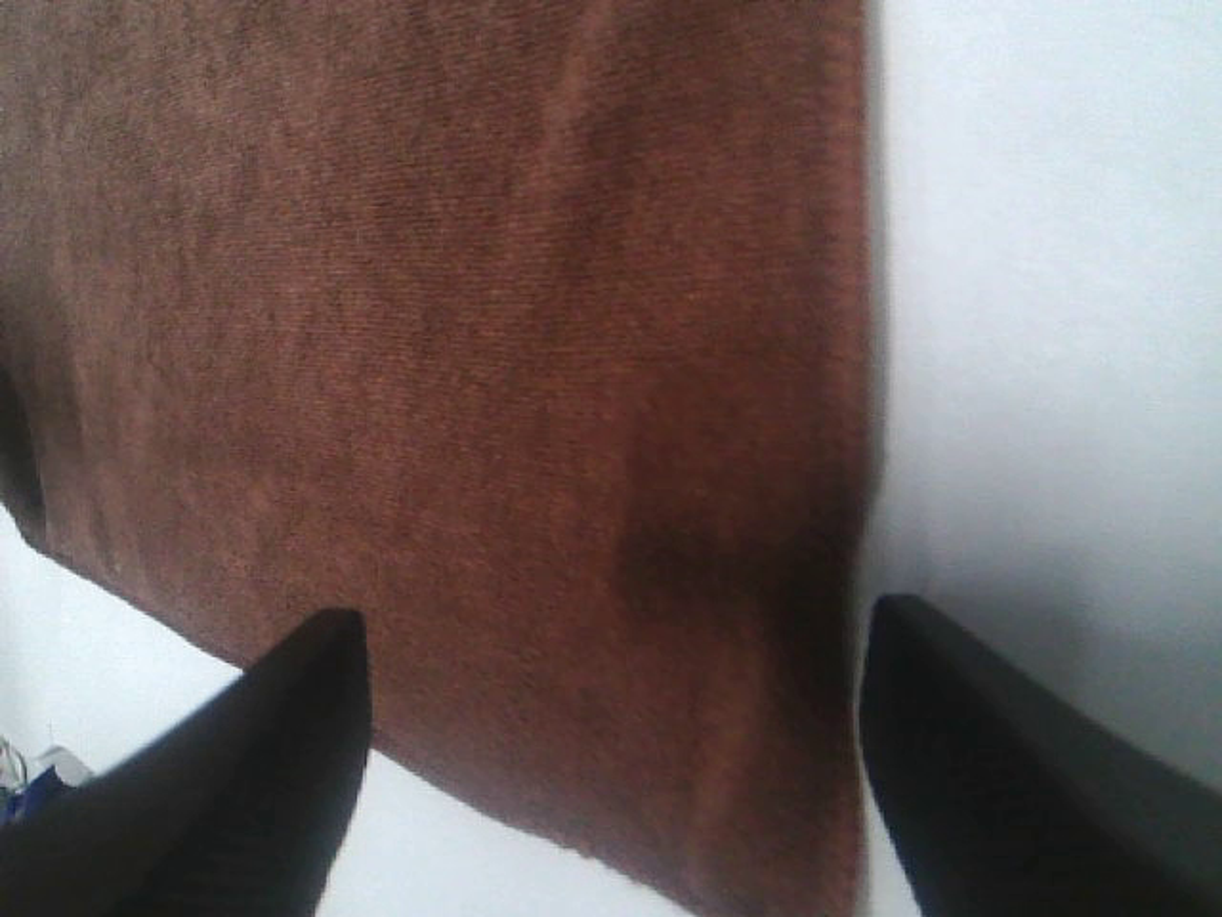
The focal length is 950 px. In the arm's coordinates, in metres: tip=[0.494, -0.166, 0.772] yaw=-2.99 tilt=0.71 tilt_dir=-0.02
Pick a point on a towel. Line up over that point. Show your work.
Towel: at (478, 323)
Going straight down, the gripper lands at: (724, 606)
Gap right in the picture ≈ -0.054 m
Gap up in the picture ≈ 0.036 m
Picture right, in the arm's axes = (cos(yaw), sin(yaw)) = (cos(-2.99), sin(-2.99)) = (-0.989, -0.151)
Picture up, in the arm's axes = (-sin(yaw), cos(yaw)) = (0.151, -0.989)
Move = gap right × picture right + gap up × picture up = -0.054 × (-0.989, -0.151) + 0.036 × (0.151, -0.989) = (0.059, -0.027) m
Goal = tip + move = (0.494, -0.166) + (0.059, -0.027) = (0.553, -0.193) m
Distance to move = √(0.059² + (-0.027)²) = 0.065 m
Lined up already (within 0.02 m)? 0.065 ≥ 0.02, so no
